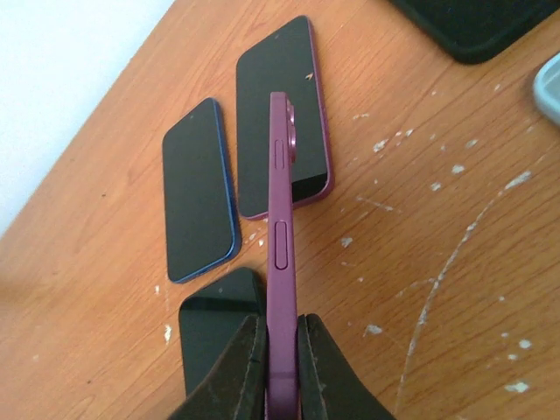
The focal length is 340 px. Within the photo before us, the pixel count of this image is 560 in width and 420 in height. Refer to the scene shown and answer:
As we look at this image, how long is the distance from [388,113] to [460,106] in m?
0.037

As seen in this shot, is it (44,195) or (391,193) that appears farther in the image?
(44,195)

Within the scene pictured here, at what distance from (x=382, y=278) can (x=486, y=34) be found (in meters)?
0.130

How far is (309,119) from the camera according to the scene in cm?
21.5

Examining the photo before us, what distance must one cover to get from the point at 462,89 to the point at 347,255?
101 mm

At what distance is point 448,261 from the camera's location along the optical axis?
15.0 centimetres

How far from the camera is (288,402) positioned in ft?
0.235

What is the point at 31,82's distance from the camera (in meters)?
0.436

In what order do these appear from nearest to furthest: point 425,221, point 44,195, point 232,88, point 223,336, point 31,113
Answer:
point 425,221 < point 223,336 < point 232,88 < point 31,113 < point 44,195

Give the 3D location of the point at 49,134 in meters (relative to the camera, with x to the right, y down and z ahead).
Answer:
(-0.330, -0.111, 0.491)

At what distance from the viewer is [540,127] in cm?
14.5

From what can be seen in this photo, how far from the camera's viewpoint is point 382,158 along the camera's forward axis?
7.31 inches

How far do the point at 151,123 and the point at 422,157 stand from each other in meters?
0.289

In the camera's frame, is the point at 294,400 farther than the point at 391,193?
No

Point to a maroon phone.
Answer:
[282,220]

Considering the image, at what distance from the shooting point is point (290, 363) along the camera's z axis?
0.250 ft

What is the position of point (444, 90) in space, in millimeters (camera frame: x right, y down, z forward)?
(87, -62, 176)

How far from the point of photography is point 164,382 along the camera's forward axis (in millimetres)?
233
